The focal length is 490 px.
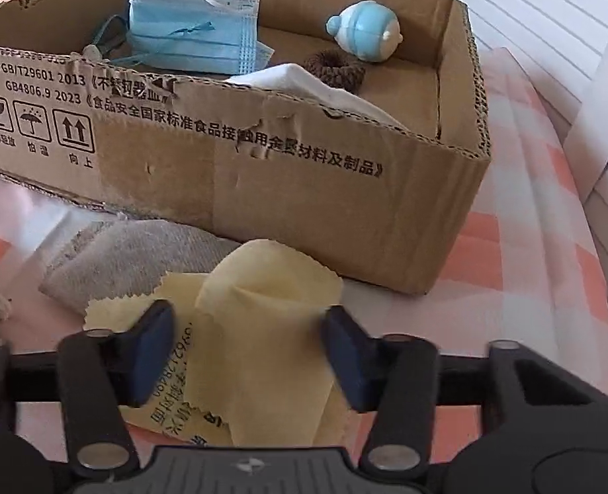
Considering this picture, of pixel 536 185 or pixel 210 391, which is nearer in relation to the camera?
pixel 210 391

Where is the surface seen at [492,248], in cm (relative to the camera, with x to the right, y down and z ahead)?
(9.8, 0.2, 24.5)

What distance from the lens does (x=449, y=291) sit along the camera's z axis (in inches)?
8.63

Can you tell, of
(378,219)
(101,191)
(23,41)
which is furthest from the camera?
(23,41)

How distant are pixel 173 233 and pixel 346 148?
3.14 inches

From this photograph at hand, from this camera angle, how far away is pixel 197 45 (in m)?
0.283

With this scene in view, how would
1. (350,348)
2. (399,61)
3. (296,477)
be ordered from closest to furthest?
1. (296,477)
2. (350,348)
3. (399,61)

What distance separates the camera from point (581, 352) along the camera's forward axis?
0.204 meters

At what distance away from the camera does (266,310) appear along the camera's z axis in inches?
6.13

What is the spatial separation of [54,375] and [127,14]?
1.105 ft

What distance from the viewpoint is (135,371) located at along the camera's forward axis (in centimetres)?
8.8

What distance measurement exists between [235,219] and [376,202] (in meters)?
0.061

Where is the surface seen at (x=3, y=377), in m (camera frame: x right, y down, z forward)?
(-0.050, 0.023, 0.070)

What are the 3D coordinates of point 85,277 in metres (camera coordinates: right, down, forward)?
(-0.085, 0.013, 0.181)

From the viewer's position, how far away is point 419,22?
0.357 metres

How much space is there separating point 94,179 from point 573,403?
206mm

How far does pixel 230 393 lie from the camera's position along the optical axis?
6.12 inches

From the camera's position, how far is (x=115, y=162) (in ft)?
0.652

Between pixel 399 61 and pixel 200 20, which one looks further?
pixel 399 61

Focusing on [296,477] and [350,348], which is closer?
[296,477]

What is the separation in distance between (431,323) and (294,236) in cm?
7.0

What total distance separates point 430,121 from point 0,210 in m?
0.258

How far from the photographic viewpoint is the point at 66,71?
0.171 meters
